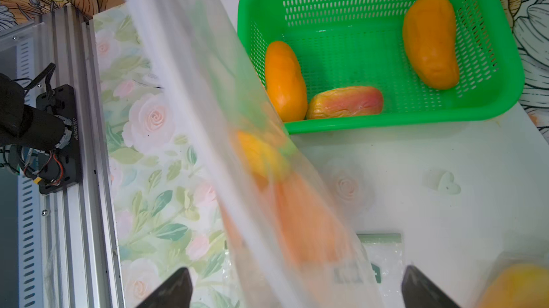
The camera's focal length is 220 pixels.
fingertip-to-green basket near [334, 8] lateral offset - 6.4 cm right
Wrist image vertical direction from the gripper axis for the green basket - Up
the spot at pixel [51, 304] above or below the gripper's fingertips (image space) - Below
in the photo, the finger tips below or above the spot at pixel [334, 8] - Below
